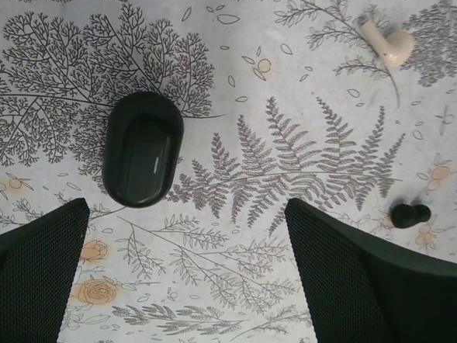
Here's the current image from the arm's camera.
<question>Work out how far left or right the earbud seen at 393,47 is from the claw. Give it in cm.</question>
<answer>Right 10.7 cm.</answer>
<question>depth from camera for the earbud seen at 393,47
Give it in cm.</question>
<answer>17.3 cm.</answer>
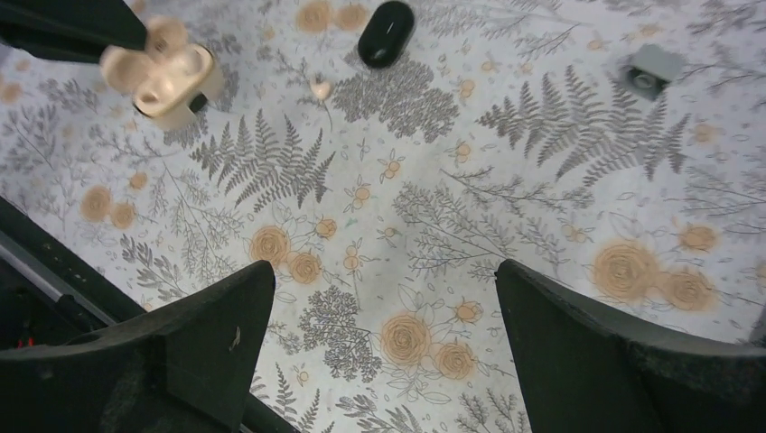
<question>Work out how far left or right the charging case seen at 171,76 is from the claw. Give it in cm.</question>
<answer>Left 12.3 cm.</answer>
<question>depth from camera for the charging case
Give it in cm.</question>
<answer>22.2 cm.</answer>
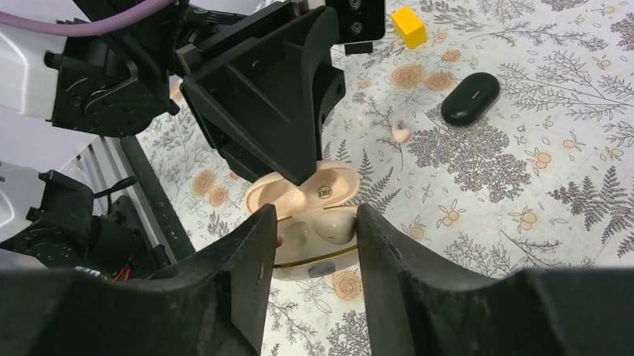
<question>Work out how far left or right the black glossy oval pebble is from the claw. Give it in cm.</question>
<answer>Right 15.2 cm.</answer>
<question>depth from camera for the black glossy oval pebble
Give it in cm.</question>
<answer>34.2 cm.</answer>
